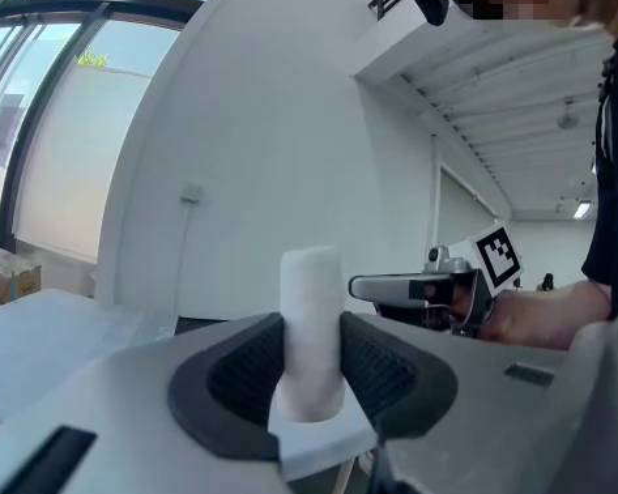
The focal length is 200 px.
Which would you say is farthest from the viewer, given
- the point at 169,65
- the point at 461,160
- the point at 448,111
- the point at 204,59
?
the point at 461,160

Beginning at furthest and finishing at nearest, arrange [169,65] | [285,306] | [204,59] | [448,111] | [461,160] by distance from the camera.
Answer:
[461,160] → [448,111] → [204,59] → [169,65] → [285,306]

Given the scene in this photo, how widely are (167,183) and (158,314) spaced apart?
60.7 centimetres

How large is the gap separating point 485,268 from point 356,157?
3.987 ft

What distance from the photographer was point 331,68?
1043 mm

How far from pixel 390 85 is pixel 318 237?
4.462 ft

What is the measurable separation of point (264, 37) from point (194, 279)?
4.833 ft

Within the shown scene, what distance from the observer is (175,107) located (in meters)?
0.688

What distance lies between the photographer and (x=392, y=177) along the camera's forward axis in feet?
4.571

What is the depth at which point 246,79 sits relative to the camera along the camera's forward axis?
815mm

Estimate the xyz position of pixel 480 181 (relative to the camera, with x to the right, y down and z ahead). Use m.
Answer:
(2.514, -0.882, 2.248)

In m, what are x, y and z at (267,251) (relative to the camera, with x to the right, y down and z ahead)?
(-0.214, 0.026, 1.003)

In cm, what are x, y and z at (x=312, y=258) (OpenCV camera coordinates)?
(0.2, 0.6, 10.3)

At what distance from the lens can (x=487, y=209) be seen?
295.7 centimetres

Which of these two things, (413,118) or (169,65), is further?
(413,118)

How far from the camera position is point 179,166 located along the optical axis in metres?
0.753

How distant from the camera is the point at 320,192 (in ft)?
3.647

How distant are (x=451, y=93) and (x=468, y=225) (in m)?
1.992

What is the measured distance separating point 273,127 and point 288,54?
57.0 centimetres

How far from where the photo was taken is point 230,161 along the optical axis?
0.859 metres

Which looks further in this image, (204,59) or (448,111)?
(448,111)

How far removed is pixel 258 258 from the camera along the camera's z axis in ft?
3.228

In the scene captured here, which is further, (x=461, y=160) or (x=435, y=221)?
(x=461, y=160)
